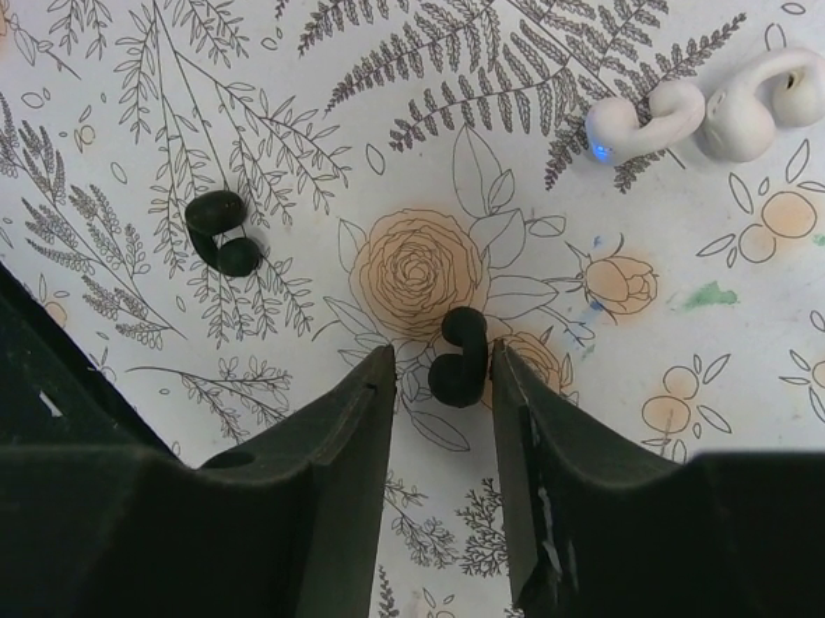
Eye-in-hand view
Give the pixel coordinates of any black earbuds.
460,361
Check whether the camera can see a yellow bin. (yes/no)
No.
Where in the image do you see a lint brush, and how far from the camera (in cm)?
Not visible.
